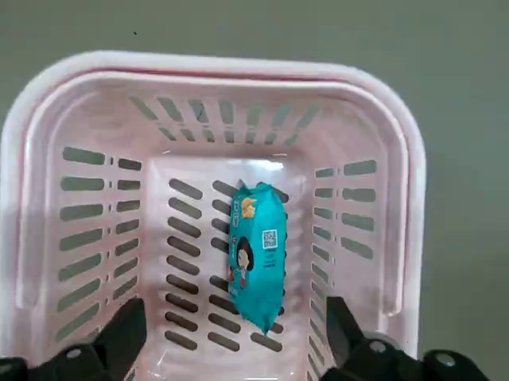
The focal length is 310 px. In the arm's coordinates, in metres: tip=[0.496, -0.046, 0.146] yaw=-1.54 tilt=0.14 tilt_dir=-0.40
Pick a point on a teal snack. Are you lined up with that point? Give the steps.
Teal snack: pixel (256, 254)
Where the gripper would land: (239, 257)
Gap right in the picture ≈ 0.013 m
Gap up in the picture ≈ 0.006 m
Picture right, in the arm's axes = (cos(yaw), sin(yaw)) = (cos(-1.54), sin(-1.54)) = (0.031, -1.000)
Picture up, in the arm's axes = (-sin(yaw), cos(yaw)) = (1.000, 0.031)
Move = gap right × picture right + gap up × picture up = 0.013 × (0.031, -1.000) + 0.006 × (1.000, 0.031) = (0.006, -0.013) m
Target = tip + move = (0.496, -0.046) + (0.006, -0.013) = (0.502, -0.059) m
Length of the move = √(0.006² + (-0.013)²) = 0.014 m
Lined up (within 0.02 m)? 0.014 < 0.02, so yes
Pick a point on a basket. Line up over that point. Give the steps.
Basket: pixel (215, 67)
Where the gripper would land: (239, 257)
Gap right in the picture ≈ -0.010 m
Gap up in the picture ≈ 0.112 m
Picture right, in the arm's axes = (cos(yaw), sin(yaw)) = (cos(-1.54), sin(-1.54)) = (0.031, -1.000)
Picture up, in the arm's axes = (-sin(yaw), cos(yaw)) = (1.000, 0.031)
Move = gap right × picture right + gap up × picture up = -0.010 × (0.031, -1.000) + 0.112 × (1.000, 0.031) = (0.112, 0.013) m
Target = tip + move = (0.496, -0.046) + (0.112, 0.013) = (0.608, -0.033) m
Length of the move = √(0.112² + 0.013²) = 0.113 m
Already lined up (within 0.02 m)? 0.113 ≥ 0.02, so no
